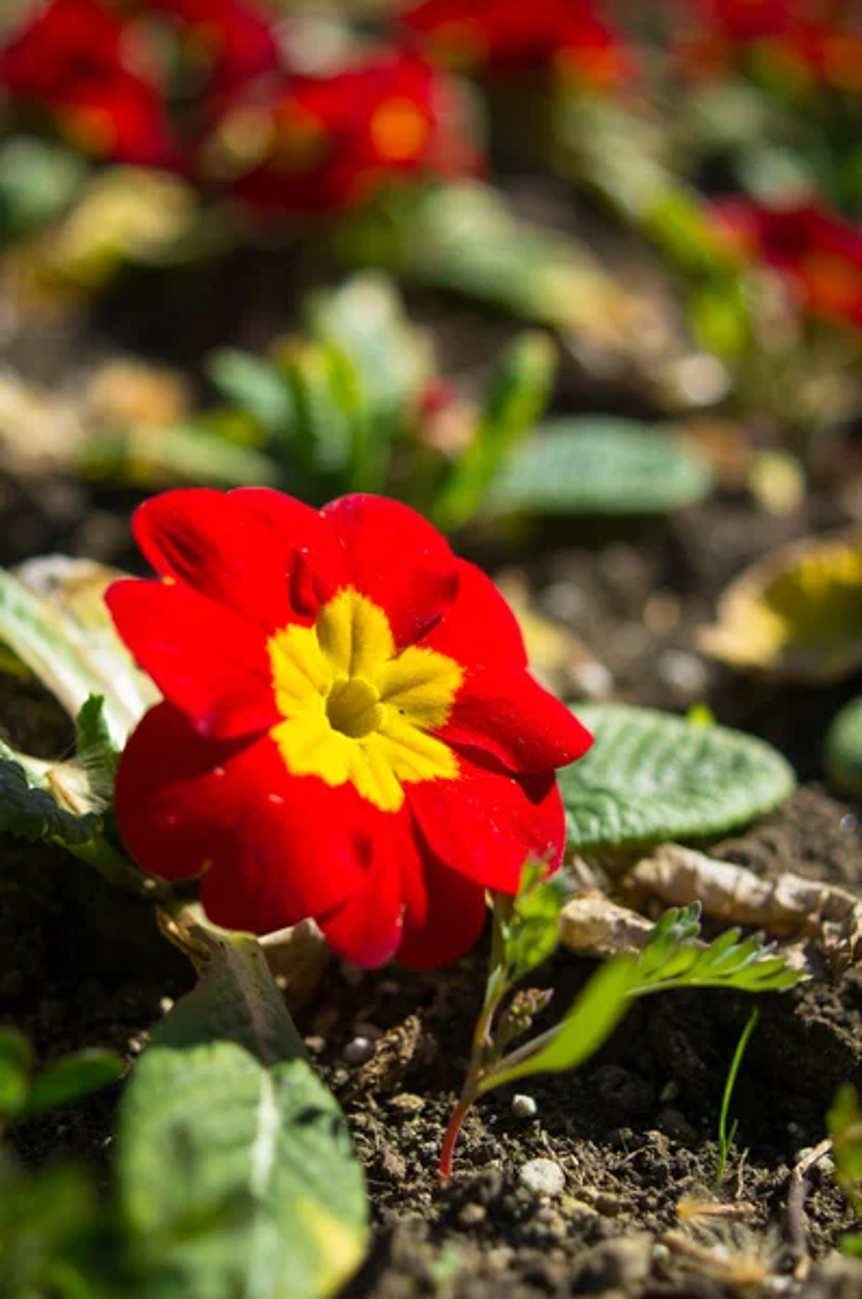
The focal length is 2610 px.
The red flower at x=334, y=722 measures 0.046 m across.
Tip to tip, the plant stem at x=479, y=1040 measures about 0.024 m.
